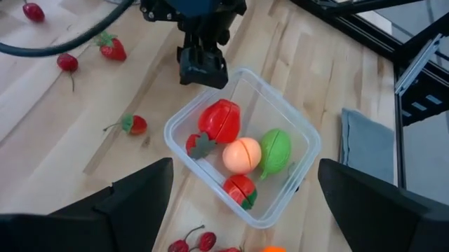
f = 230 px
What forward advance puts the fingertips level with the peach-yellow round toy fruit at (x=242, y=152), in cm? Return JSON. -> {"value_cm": 16.7}
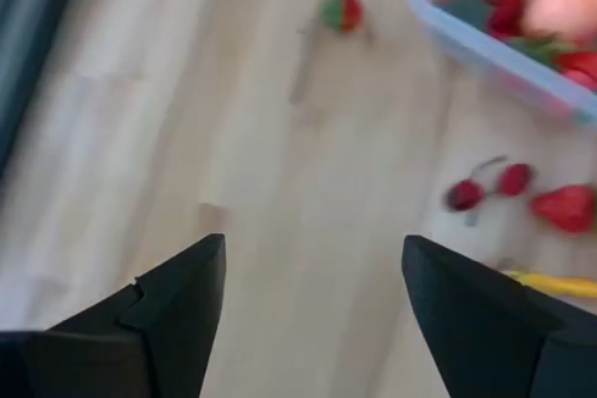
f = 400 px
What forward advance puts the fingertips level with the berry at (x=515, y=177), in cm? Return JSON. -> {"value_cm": 15.4}
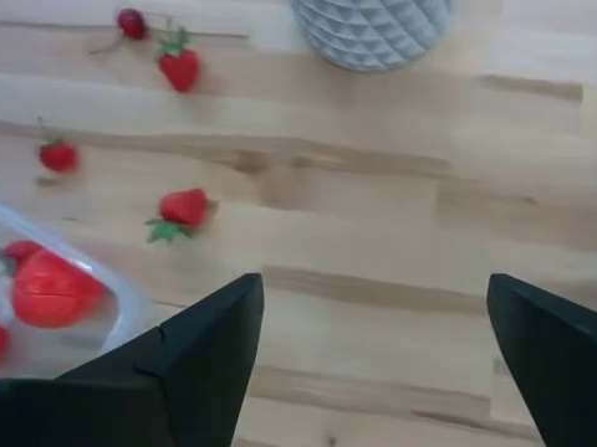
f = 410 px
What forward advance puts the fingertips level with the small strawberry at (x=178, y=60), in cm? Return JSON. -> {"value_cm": 24.8}
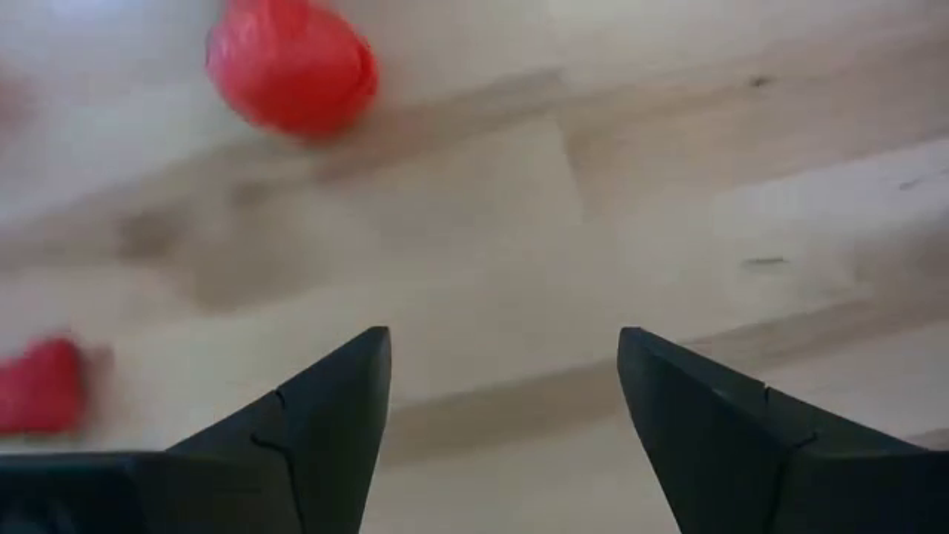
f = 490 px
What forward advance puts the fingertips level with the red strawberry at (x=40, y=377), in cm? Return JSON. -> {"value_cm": 3.7}
